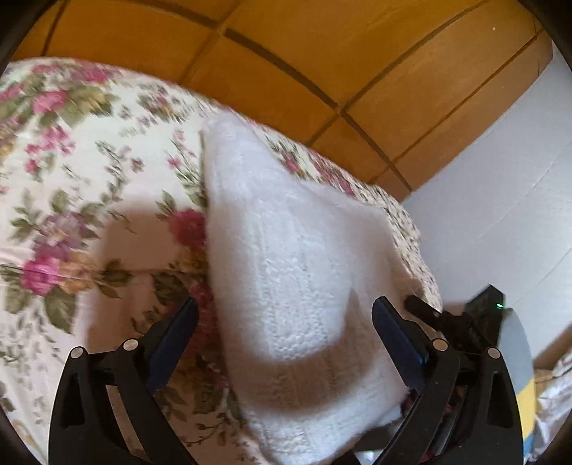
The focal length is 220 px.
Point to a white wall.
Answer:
(501,179)

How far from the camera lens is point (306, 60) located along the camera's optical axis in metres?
0.372

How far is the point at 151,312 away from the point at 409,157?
0.965 metres

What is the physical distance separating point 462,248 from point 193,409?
1166 millimetres

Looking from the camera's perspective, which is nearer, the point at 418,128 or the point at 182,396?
the point at 182,396

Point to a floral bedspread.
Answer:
(89, 200)

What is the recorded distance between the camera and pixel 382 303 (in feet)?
0.334

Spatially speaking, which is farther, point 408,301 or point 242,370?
point 408,301

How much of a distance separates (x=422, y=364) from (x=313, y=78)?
55.4 centimetres

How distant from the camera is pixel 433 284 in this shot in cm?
73.1

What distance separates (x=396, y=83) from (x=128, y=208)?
27.02 inches

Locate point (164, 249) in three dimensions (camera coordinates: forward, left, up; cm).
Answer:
(13.4, 8.2, -0.8)

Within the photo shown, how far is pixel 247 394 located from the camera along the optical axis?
0.318 ft

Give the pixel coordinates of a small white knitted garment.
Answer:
(286, 258)

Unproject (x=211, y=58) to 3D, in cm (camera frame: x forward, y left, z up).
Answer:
(31.2, 14.9, 36.1)

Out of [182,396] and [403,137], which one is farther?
[403,137]

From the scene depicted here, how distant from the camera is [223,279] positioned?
12.3cm

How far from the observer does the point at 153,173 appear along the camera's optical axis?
0.159 metres

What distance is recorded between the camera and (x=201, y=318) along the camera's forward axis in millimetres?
125

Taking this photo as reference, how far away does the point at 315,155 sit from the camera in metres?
0.520
